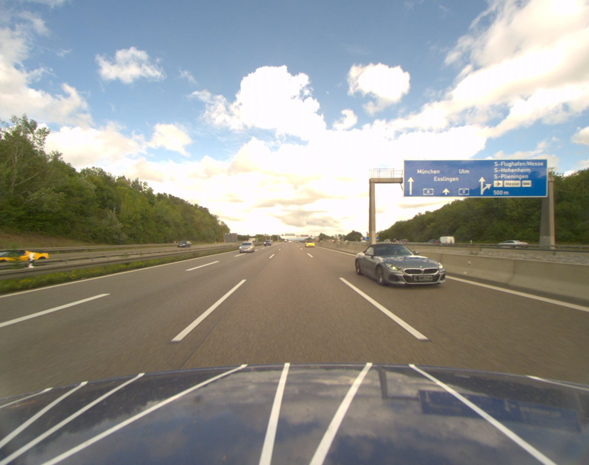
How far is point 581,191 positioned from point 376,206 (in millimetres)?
51831

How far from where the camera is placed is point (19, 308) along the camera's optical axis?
6.44 m

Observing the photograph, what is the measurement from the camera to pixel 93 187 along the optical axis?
132 feet

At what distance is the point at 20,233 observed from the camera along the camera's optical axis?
26.3m

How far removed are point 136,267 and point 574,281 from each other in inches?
738

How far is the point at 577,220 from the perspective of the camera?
151ft

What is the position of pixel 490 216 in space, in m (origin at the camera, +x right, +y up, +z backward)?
(56.25, 4.51, -71.98)

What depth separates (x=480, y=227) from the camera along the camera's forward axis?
65.7 m

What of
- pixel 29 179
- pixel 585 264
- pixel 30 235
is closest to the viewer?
pixel 585 264

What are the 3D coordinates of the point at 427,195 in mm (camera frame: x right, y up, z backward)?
(13962, 3802, -26290)

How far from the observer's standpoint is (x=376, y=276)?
1039 centimetres

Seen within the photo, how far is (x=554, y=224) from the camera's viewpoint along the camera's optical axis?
87.3ft

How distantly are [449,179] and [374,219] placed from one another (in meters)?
8.92

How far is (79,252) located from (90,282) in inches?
1050

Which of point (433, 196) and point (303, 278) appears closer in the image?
point (303, 278)

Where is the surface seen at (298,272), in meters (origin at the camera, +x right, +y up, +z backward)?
(0.16, -2.07, -12.33)

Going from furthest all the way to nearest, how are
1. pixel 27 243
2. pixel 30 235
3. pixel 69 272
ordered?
pixel 30 235 > pixel 27 243 > pixel 69 272

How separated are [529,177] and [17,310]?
38.7 m

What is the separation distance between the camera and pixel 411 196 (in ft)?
86.1

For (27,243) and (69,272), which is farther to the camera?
(27,243)

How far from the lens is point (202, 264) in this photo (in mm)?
17848

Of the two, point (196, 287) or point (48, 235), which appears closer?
point (196, 287)

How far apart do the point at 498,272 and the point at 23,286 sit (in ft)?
53.2
